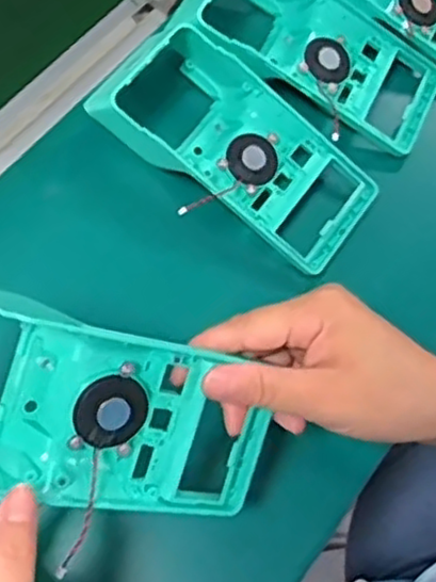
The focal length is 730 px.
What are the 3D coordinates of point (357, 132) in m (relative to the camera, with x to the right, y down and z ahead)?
(0.096, -0.109, 0.486)

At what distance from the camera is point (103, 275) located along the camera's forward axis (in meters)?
0.486

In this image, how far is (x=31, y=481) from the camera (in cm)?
33.8

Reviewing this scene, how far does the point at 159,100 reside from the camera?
512 millimetres

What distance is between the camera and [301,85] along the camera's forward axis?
0.477m

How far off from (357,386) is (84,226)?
0.231m

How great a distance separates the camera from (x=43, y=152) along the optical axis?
487 millimetres

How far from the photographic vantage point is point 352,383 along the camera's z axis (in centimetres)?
34.1

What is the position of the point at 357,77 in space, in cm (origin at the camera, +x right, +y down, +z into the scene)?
(10.0, -15.3, 50.3)

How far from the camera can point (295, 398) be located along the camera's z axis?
345 mm

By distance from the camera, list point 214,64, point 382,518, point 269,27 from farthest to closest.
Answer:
point 382,518
point 269,27
point 214,64

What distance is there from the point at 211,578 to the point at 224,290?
169 millimetres

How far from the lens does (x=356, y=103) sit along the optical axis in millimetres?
487

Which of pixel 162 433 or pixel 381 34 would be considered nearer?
pixel 162 433

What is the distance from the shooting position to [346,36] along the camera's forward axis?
0.512 meters

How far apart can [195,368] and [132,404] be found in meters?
0.034

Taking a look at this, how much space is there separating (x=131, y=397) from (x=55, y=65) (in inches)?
10.86

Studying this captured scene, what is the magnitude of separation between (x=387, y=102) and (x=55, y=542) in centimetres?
35.9

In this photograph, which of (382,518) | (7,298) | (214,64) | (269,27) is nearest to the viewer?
(7,298)

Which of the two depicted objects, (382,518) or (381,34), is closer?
(381,34)

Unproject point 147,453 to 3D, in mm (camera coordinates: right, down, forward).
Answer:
(-33, 76, 356)

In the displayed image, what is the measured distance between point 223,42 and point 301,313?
21.2 centimetres

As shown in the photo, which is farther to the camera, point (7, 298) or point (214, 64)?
point (214, 64)
